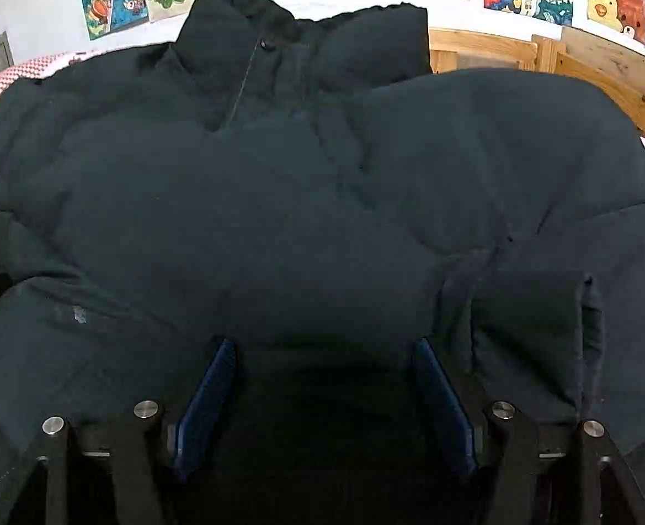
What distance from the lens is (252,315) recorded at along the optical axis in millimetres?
131

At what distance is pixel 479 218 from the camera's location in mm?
140

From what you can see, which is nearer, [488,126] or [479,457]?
[479,457]

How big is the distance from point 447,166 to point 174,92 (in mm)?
194

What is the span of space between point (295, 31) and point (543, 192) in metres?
0.240

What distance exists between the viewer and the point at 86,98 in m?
0.194

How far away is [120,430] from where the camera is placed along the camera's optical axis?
6.5 cm

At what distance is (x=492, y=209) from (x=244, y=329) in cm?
12.0

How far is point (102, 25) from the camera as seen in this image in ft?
2.066

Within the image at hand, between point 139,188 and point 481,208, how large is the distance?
16.5 centimetres

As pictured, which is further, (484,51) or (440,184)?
(484,51)

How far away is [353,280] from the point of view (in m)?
0.133

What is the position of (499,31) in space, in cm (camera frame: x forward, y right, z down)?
(57.0, 40.7, -52.6)

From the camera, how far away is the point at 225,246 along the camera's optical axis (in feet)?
0.457

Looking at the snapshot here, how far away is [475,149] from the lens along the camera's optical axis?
0.147 m

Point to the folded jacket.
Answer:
(264, 192)

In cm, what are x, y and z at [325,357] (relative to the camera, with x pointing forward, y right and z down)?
(12.3, 0.1, 3.5)
